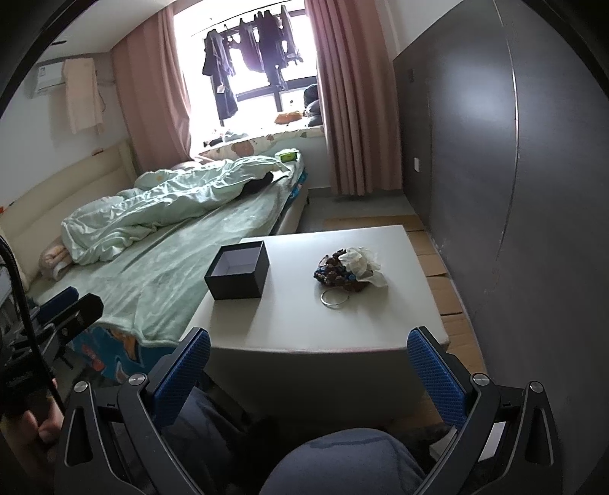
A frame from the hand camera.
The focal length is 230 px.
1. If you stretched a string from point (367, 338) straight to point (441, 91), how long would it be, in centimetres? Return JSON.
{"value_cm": 108.0}
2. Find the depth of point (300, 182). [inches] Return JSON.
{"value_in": 59.9}
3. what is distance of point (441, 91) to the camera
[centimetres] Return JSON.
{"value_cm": 70.5}
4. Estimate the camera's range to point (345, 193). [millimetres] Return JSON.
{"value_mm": 1835}
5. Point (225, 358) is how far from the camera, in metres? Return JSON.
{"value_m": 0.349}
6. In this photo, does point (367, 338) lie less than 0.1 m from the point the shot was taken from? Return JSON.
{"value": false}
